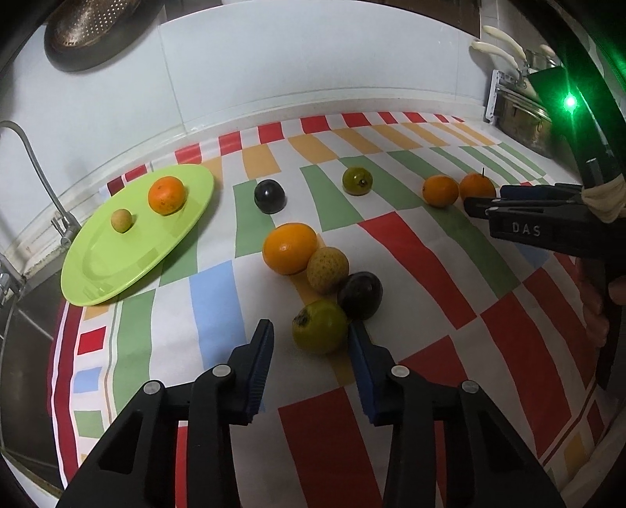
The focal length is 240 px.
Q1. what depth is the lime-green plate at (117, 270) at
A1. That's 174 mm.

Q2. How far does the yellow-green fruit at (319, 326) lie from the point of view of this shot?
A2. It's roughly 111 mm from the lens.

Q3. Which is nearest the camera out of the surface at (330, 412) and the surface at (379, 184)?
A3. Going with the surface at (330, 412).

